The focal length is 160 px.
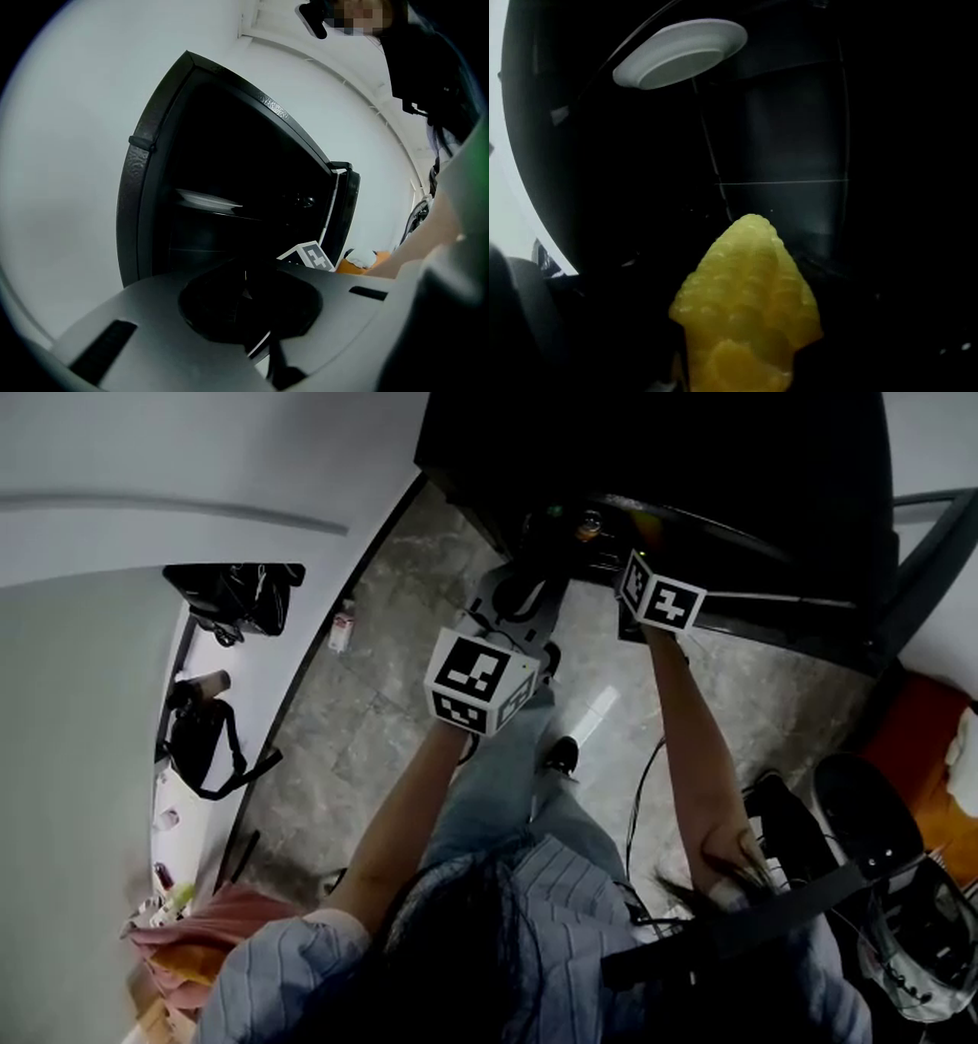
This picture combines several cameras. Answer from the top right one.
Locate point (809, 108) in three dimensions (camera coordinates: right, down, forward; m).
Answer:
(0.125, -0.144, 0.219)

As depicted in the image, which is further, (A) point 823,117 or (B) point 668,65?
(A) point 823,117

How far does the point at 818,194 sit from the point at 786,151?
0.343 ft

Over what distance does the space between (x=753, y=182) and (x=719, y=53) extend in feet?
0.81

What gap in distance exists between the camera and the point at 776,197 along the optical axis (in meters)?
0.33

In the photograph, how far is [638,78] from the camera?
0.14 meters

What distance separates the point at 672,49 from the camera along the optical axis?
111mm

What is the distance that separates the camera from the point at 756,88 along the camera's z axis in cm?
24.2

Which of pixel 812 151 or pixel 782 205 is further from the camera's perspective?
pixel 782 205

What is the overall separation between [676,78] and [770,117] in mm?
168

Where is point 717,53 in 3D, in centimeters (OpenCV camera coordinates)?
(-2.1, -14.7, 12.9)

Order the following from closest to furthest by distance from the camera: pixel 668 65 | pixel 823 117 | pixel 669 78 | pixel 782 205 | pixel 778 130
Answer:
1. pixel 668 65
2. pixel 669 78
3. pixel 823 117
4. pixel 778 130
5. pixel 782 205

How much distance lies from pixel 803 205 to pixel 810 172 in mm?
74

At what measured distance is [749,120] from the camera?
276mm

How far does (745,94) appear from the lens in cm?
25.5

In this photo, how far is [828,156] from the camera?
24.2 cm

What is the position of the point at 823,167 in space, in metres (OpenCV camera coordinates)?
(0.162, -0.050, 0.254)

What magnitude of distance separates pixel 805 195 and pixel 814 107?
0.547 ft

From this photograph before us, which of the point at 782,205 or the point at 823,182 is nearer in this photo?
the point at 823,182

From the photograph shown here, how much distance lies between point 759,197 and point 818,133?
18.1 centimetres

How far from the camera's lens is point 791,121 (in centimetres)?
24.3

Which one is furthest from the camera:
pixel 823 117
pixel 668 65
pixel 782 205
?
pixel 782 205

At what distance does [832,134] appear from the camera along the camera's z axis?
22.2 cm
